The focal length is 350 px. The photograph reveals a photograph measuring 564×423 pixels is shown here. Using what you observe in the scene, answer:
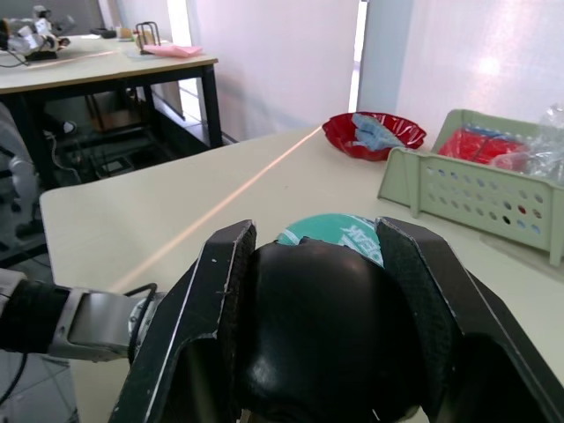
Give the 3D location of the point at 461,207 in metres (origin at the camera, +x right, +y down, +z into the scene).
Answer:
(0.279, 0.003, 0.540)

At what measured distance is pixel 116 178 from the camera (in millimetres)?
737

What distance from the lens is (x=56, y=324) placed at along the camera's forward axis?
0.955 feet

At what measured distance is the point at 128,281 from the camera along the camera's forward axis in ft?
1.567

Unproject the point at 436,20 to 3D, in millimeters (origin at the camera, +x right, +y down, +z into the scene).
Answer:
(366, -448, 820)

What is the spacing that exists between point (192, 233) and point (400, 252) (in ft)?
1.719

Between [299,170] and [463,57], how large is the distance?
47.2cm

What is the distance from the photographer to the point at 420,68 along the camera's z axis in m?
0.887

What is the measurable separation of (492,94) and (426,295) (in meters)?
0.865

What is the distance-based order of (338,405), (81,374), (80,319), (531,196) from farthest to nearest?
(531,196), (81,374), (80,319), (338,405)

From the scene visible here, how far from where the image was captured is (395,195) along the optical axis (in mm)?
607

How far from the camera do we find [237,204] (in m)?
0.637

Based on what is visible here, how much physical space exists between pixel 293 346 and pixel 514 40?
34.24 inches

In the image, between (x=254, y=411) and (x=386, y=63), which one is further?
(x=386, y=63)

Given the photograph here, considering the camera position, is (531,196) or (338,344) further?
(531,196)

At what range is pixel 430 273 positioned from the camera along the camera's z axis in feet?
0.210

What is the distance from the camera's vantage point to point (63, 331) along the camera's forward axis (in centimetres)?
29.2

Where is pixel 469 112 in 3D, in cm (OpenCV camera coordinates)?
(38.3, -19.5, 70.8)

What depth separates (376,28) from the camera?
96.6 cm

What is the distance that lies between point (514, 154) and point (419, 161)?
134 millimetres

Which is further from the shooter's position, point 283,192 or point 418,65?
point 418,65

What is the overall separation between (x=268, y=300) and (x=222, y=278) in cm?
1.2

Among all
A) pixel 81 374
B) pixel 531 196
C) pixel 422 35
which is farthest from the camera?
pixel 422 35
